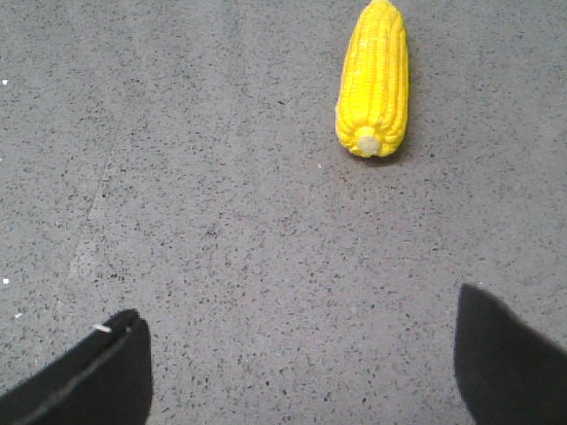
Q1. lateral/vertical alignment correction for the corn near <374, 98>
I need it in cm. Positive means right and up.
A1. (4.8, 1.7)

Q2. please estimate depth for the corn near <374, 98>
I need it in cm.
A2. 34.4

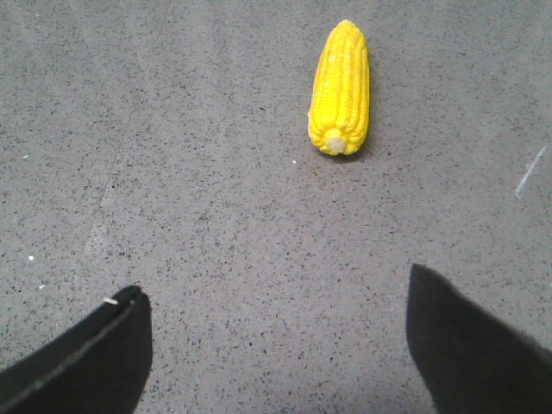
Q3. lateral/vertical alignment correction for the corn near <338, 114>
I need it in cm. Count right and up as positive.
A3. (4.7, 1.4)

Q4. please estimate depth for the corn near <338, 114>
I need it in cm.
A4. 33.8

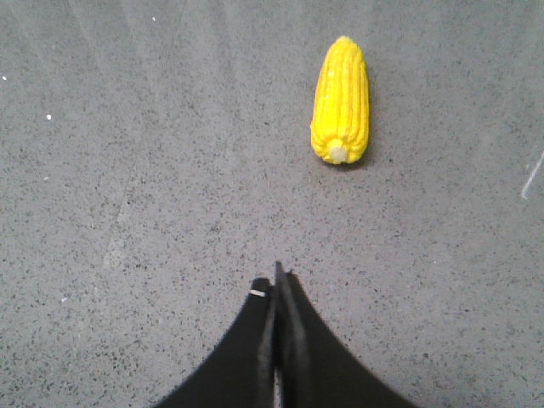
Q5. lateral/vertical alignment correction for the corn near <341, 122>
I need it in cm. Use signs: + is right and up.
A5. (5.5, 0.4)

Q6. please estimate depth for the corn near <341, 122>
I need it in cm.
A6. 34.8

